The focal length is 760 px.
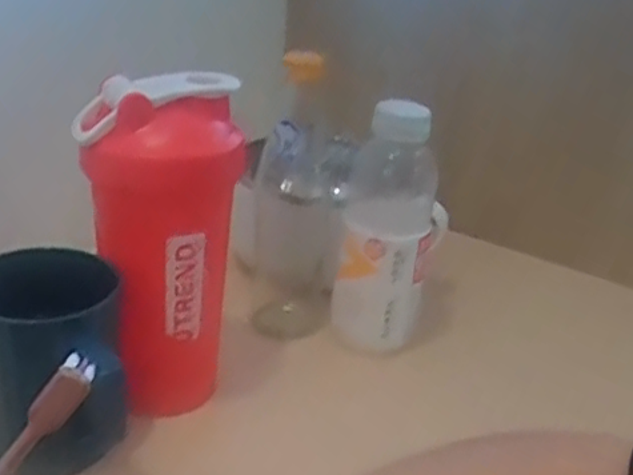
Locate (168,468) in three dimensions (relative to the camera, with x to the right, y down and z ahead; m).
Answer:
(-0.085, 0.133, 0.437)

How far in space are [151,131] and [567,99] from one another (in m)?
0.34

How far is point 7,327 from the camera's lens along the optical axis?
0.38m

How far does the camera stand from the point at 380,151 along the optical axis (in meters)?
0.51

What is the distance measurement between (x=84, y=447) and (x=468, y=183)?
0.55 m

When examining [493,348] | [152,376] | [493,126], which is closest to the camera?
[152,376]

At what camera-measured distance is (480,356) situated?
825mm

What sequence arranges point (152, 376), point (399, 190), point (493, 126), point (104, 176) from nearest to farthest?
point (104, 176), point (152, 376), point (399, 190), point (493, 126)

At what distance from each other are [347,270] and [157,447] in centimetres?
17.9

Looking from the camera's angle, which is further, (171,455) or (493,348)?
(493,348)

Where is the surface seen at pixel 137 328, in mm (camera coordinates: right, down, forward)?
(-107, 55, 457)

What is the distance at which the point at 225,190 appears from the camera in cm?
45.2

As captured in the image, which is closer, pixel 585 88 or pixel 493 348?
pixel 585 88

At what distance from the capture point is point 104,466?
0.44 m

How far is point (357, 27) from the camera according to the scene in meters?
0.73

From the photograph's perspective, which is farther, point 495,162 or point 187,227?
point 495,162

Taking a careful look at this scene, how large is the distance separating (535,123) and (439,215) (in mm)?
140

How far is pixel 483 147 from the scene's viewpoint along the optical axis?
771 millimetres

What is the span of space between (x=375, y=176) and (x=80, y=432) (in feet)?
0.83

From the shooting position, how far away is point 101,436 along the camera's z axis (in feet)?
1.37

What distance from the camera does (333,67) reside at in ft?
2.64

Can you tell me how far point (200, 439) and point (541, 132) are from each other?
1.318 ft

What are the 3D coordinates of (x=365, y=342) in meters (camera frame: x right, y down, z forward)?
(0.036, 0.077, 0.556)
